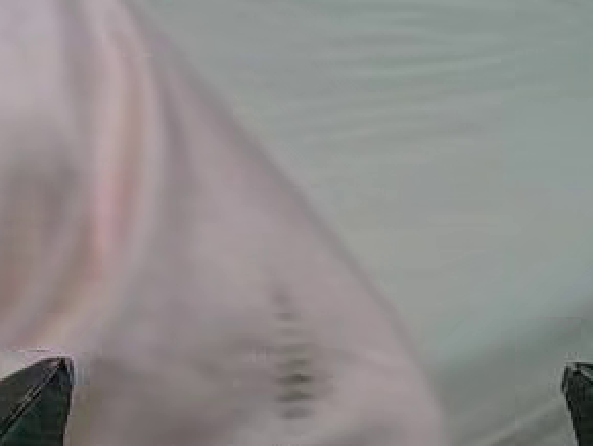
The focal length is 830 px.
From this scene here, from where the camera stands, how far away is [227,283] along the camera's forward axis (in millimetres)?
166

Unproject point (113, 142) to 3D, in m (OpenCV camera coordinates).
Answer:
(-0.034, -0.015, 0.154)

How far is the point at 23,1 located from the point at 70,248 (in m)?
0.056

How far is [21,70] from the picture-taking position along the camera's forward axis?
0.483 feet

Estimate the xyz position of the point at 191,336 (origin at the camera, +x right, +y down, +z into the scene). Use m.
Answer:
(-0.020, 0.021, 0.155)

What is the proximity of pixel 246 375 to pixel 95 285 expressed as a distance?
0.040m

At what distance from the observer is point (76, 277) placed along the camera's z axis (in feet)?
0.460

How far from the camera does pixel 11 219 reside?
0.433 ft

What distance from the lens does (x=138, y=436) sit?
0.485 ft

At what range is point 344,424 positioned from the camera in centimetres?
17.8

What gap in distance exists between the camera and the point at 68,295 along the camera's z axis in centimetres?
13.9

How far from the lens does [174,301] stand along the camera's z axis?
0.502ft

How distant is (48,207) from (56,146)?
0.46 inches

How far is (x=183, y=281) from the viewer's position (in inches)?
6.12

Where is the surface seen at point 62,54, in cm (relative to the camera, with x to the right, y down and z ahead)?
(-4.5, -3.2, 15.8)
